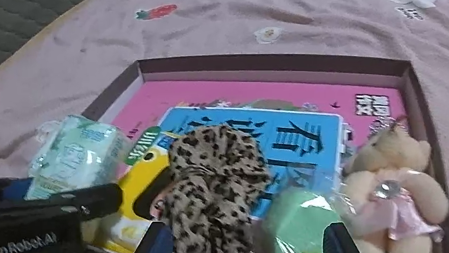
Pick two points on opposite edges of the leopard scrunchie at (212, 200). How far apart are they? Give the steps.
Actual size ~ 4.8 cm
Edge pixels: (162, 196), (251, 219)
Apparent size = sqrt((251 - 162)**2 + (219 - 196)**2) = 92 px
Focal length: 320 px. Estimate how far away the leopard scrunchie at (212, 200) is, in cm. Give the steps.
Distance = focal length * actual size / apparent size = 320 * 4.8 / 92 = 16.7 cm
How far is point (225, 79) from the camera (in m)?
0.33
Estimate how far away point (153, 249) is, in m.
0.10
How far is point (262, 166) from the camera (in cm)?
19.6
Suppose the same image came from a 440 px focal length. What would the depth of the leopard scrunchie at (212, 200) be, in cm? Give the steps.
Distance = focal length * actual size / apparent size = 440 * 4.8 / 92 = 23.0 cm
